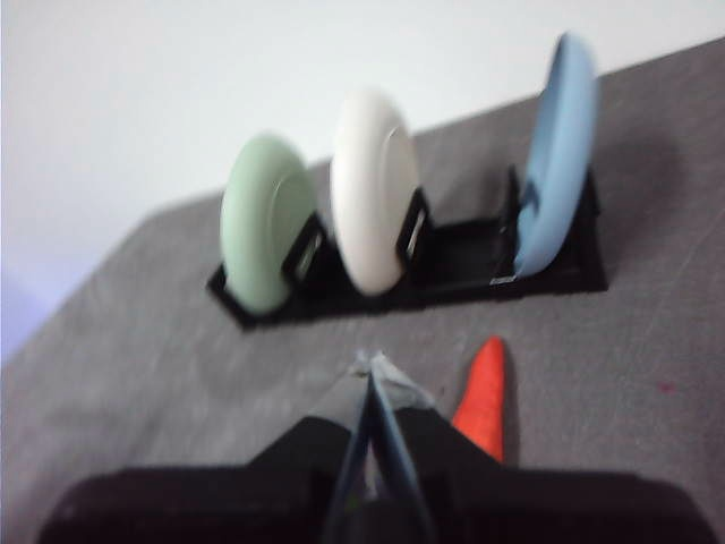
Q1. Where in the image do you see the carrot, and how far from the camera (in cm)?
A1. (x=484, y=394), 36.8 cm

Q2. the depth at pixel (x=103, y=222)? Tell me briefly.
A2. It's about 116.3 cm away.

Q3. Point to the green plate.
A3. (x=263, y=232)

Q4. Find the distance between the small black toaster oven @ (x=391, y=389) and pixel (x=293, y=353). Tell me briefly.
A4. I don't see any small black toaster oven in this image.

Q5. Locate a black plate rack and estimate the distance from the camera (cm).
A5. (x=453, y=266), 52.5 cm

